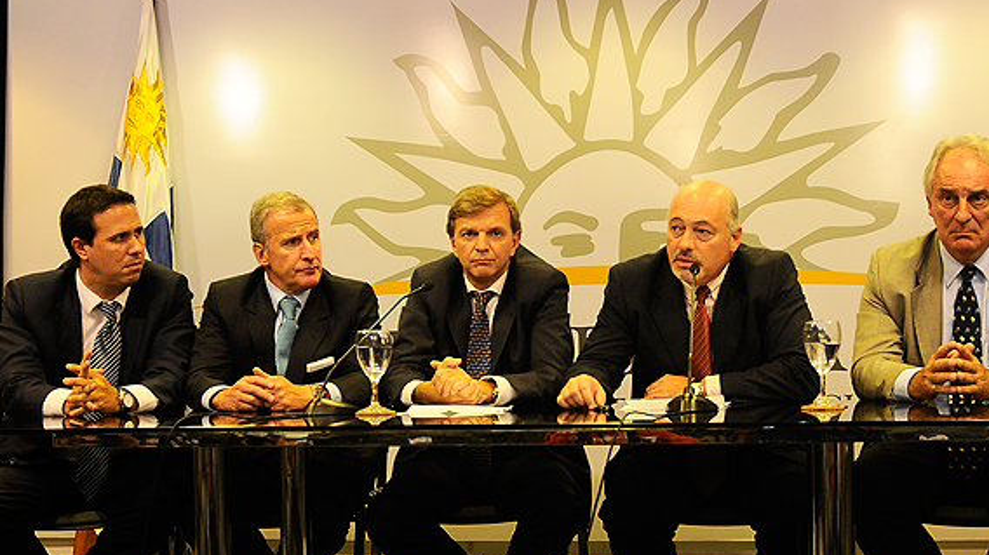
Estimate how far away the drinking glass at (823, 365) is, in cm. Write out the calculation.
Opposite edges: (824, 322), (823, 413)
True size parallel to the image plane ≈ 20.9 cm
Apparent size = √((824 − 823)² + (413 − 322)²) = 91 px
Focal length ≈ 1020 px
Depth = focal length × true size ÷ apparent size = 1020 × 20.9 ÷ 91 = 234.3 cm
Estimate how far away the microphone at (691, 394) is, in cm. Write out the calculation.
Opposite edges: (697, 262), (671, 417)
True size parallel to the image plane ≈ 35.5 cm
Apparent size = √((697 − 671)² + (417 − 262)²) = 157 px
Depth = focal length × true size ÷ apparent size = 1020 × 35.5 ÷ 157 = 230.6 cm
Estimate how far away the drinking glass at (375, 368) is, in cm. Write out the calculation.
Opposite edges: (374, 330), (375, 419)
True size parallel to the image plane ≈ 20.9 cm
Apparent size = √((375 − 374)² + (419 − 330)²) = 89 px
Depth = focal length × true size ÷ apparent size = 1020 × 20.9 ÷ 89 = 239.5 cm
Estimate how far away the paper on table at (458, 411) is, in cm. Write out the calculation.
Opposite edges: (406, 411), (509, 411)
True size parallel to the image plane ≈ 24.8 cm
Apparent size = 509 − 406 = 103 px
Depth = focal length × true size ÷ apparent size = 1020 × 24.8 ÷ 103 = 245.6 cm
